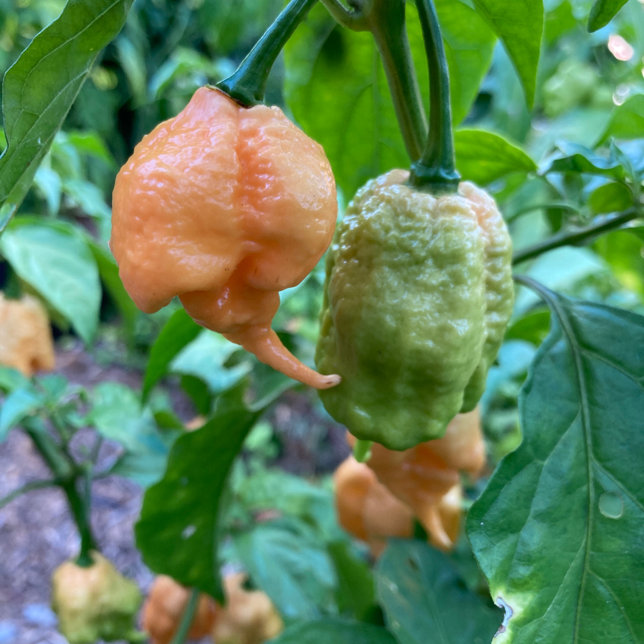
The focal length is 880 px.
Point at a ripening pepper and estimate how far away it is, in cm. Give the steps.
Pixel: (226, 221)
Edge pixels: (197, 89), (262, 360)
Size in the image = √((262 - 197)² + (360 - 89)²) = 279 px
Actual size ≈ 4.5 cm
Depth = focal length × actual size / size in the image = 880 × 4.5 / 279 = 14.2 cm
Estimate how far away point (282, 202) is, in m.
0.140
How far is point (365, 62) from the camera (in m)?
0.197
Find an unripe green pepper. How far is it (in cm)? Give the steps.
Pixel: (412, 309)
Edge pixels: (385, 444), (435, 197)
Size in the image = √((435 - 385)² + (444 - 197)²) = 252 px
Actual size ≈ 4.5 cm
Depth = focal length × actual size / size in the image = 880 × 4.5 / 252 = 15.7 cm
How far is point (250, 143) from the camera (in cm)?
14.2
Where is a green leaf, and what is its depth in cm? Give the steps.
Pixel: (193, 499)
Edge pixels: (170, 575), (230, 391)
Size in the image = √((230 - 170)² + (575 - 391)²) = 194 px
Actual size ≈ 5.2 cm
Depth = focal length × actual size / size in the image = 880 × 5.2 / 194 = 23.6 cm
